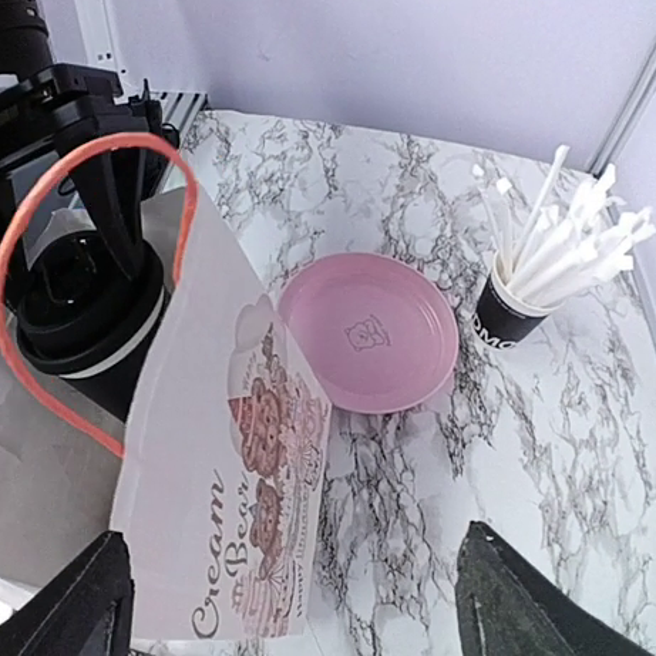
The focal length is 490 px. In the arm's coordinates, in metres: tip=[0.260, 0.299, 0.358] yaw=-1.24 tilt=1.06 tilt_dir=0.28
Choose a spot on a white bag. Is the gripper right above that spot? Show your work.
White bag: pixel (3, 478)
Going straight down, the gripper lands at: (259, 598)
Offset right in the image ~ -0.146 m
Offset up in the image ~ 0.046 m
Image right, in the arm's axes = (cos(yaw), sin(yaw)) = (cos(-1.24), sin(-1.24)) = (0.325, -0.946)
Image up, in the arm's axes = (-sin(yaw), cos(yaw)) = (0.946, 0.325)
Move = offset right * image right + offset up * image up = -0.146 * (0.325, -0.946) + 0.046 * (0.946, 0.325) = (-0.004, 0.153) m
Target = tip + move = (0.260, 0.299) + (-0.004, 0.153) = (0.256, 0.452) m
Length of the move = sqrt((-0.004)**2 + 0.153**2) = 0.153 m
Lined up (within 0.02 m)? 0.153 >= 0.02, so no
